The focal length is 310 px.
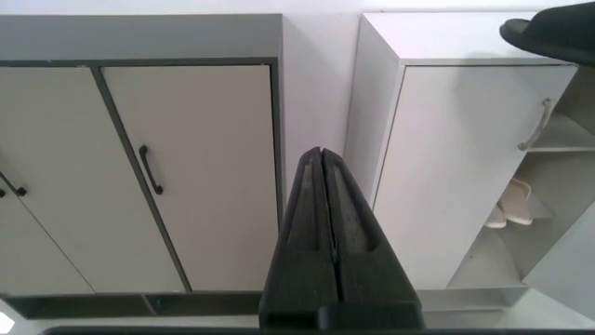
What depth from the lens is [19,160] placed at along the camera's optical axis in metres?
0.468

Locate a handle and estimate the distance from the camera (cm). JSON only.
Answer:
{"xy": [539, 127], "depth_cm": 44.2}

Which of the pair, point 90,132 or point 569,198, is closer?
point 90,132

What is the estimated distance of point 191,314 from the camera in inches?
31.54

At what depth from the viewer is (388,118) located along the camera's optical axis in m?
0.441

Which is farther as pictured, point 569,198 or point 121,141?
point 569,198

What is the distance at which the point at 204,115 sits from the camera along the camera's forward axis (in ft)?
1.422

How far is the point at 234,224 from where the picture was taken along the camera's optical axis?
578 mm

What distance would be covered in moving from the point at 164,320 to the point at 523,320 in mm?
970

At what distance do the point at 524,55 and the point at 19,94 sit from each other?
67.0cm

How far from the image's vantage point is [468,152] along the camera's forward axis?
0.472m

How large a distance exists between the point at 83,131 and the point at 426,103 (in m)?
0.495

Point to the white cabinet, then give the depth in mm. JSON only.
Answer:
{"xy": [446, 167], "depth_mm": 491}

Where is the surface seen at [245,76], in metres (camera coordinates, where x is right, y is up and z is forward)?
(-0.068, 0.126, 0.402)

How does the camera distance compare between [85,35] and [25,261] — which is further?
[25,261]

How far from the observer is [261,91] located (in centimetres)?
41.5

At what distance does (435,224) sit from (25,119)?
2.261ft

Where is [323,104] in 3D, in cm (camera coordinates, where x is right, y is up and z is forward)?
(6.1, 15.4, 69.9)

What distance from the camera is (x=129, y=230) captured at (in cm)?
57.7
